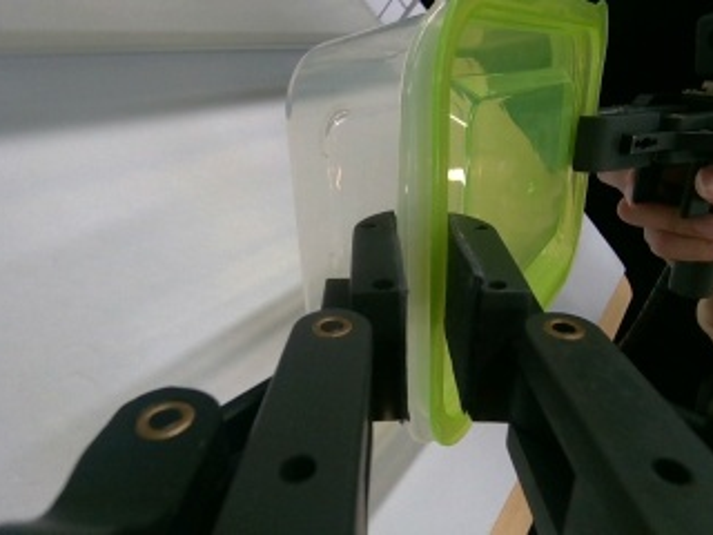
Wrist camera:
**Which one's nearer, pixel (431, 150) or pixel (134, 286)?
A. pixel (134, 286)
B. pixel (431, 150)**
B.

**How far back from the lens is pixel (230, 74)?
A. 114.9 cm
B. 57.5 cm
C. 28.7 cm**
C.

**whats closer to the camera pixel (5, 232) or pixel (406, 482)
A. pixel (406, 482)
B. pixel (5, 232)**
B.

